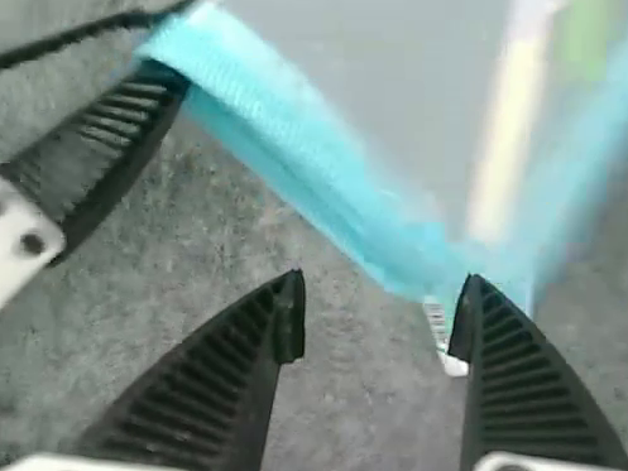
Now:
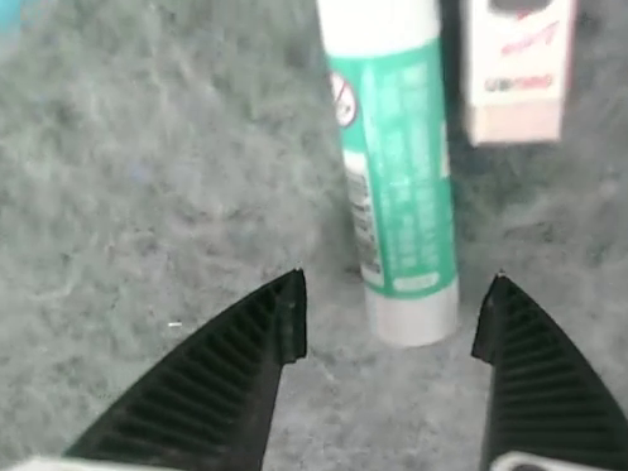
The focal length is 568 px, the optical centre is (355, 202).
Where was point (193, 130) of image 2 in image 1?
[342, 265]
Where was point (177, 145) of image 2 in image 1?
[332, 271]
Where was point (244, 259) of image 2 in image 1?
[348, 331]
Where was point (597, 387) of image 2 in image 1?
on the gripper
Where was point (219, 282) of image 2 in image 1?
[332, 342]
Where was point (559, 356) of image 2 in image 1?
on the gripper
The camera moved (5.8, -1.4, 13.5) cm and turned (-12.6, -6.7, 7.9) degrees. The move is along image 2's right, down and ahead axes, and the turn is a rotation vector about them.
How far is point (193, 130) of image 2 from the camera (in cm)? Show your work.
In image 1: (342, 265)
Lens distortion: small
Without the rotation = (342, 265) rotated by (12.6, 6.7, -7.9) degrees = (409, 136)
Shift in x = 409 − 193 = 216 px
Pixels from centre = 409 − 355 = 54 px
Depth = (focal length × move right − pixels from centre × move ahead) ÷ shift = (568 × 5.8 − 54 × 13.5) ÷ 216 = (3294.4 − 729) ÷ 216 = 2565.4 ÷ 216 = 11.9 cm
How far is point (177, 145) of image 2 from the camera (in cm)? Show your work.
In image 1: (332, 271)
Lens distortion: small
Without the rotation = (332, 271) rotated by (12.6, 6.7, -7.9) degrees = (400, 144)
Shift in x = 400 − 177 = 223 px
Pixels from centre = 400 − 355 = 45 px
Depth = (focal length × move right − pixels from centre × move ahead) ÷ shift = (568 × 5.8 − 45 × 13.5) ÷ 223 = (3294.4 − 607.5) ÷ 223 = 2686.9 ÷ 223 = 12.0 cm
